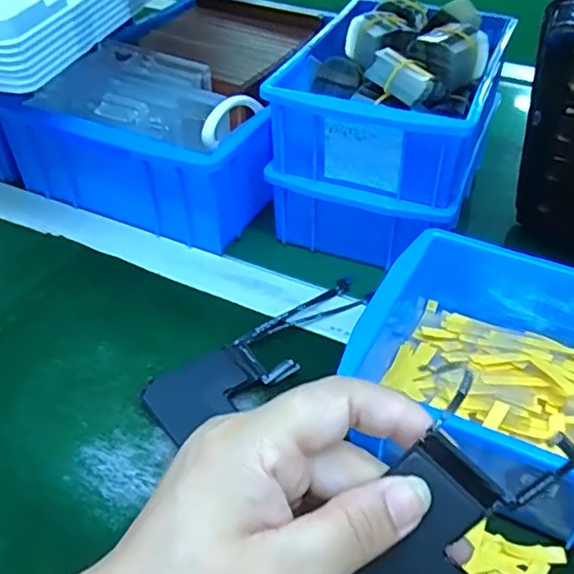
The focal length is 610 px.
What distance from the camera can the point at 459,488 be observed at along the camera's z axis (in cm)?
18.9

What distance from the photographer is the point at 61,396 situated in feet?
1.148

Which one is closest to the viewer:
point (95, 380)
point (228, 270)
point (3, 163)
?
point (95, 380)

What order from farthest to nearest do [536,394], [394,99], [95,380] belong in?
[394,99]
[95,380]
[536,394]

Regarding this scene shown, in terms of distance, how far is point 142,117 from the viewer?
46.9cm

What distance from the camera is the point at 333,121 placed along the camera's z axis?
15.07 inches

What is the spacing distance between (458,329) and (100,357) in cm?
21.6

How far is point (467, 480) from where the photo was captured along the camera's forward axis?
19.0 centimetres

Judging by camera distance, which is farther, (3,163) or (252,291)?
(3,163)

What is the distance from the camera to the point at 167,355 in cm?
38.2

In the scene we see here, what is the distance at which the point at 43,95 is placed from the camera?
1.607 feet

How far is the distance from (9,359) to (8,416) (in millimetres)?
44

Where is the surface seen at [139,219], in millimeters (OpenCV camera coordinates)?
(-112, -51, 470)

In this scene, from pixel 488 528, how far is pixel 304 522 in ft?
0.513

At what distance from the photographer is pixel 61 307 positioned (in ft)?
1.348

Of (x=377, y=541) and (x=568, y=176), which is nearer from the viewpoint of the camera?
(x=377, y=541)

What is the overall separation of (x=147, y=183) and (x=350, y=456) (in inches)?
11.70

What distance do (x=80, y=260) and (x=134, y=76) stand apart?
0.165 m

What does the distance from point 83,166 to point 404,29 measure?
0.254 meters

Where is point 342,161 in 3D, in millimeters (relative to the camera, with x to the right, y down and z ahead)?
(36, -81, 398)

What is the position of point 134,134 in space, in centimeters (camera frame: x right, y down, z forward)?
(-10.2, -10.2, 41.6)

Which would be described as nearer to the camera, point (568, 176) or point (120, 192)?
point (568, 176)

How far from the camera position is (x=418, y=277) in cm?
34.7
